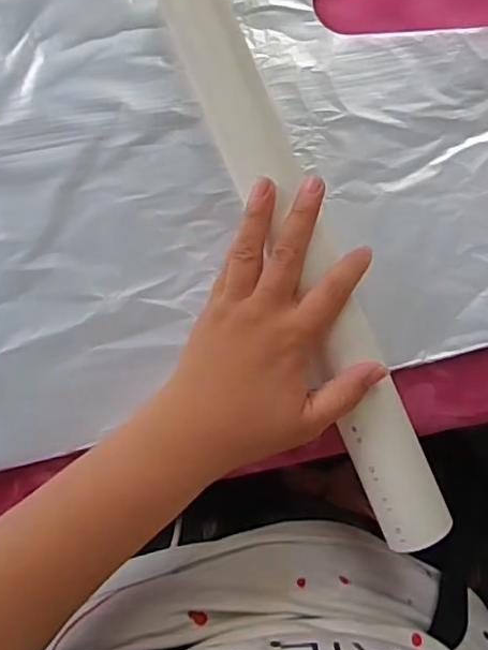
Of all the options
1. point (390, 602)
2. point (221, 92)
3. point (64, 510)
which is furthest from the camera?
point (390, 602)

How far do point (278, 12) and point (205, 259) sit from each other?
0.164m

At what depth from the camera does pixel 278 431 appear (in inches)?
12.72

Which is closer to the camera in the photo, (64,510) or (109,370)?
(64,510)

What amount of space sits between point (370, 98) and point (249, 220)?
0.120 meters

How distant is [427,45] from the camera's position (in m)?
0.360

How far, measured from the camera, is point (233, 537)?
41.7cm

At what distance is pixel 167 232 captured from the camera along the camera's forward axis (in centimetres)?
37.2

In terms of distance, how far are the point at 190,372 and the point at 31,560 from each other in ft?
0.357

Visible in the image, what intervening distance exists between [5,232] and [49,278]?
38 millimetres

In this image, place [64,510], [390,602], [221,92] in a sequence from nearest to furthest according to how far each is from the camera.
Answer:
[64,510] → [221,92] → [390,602]

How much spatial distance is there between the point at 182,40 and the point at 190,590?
326mm

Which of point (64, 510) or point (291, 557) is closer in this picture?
point (64, 510)

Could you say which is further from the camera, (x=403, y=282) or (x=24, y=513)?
(x=403, y=282)

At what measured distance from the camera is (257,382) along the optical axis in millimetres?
318

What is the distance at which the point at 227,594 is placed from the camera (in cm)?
38.8

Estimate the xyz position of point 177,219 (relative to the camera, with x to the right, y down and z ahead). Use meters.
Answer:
(-0.040, -0.065, 0.372)

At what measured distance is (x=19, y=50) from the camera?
0.371 metres

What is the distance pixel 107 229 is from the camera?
1.216 ft

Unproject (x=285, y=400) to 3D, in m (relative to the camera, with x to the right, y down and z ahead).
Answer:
(0.022, 0.038, 0.320)

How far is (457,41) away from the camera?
35.9 cm

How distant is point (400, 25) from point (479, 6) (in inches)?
2.15

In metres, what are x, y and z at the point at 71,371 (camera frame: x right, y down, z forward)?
(-0.100, 0.025, 0.375)
